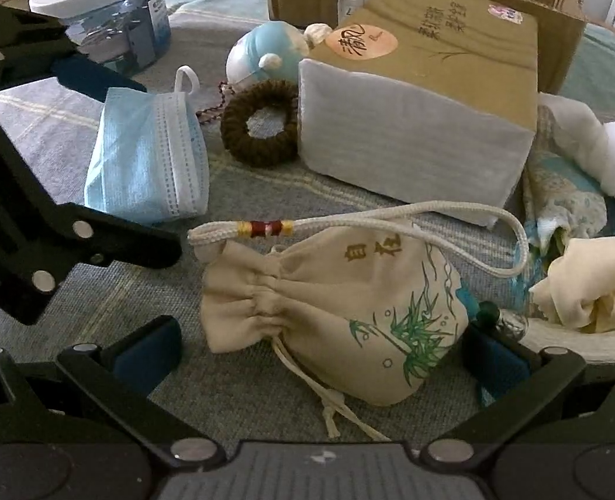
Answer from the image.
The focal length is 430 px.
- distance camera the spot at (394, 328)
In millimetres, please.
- Approximately 119 millimetres
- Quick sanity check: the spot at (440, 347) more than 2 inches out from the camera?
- Yep
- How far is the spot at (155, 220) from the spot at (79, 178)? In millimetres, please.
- Approximately 74 millimetres
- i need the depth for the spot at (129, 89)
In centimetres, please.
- Approximately 19.9 centimetres
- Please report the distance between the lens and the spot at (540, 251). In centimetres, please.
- Approximately 16.1 centimetres
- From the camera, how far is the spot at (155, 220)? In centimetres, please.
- Approximately 17.2 centimetres
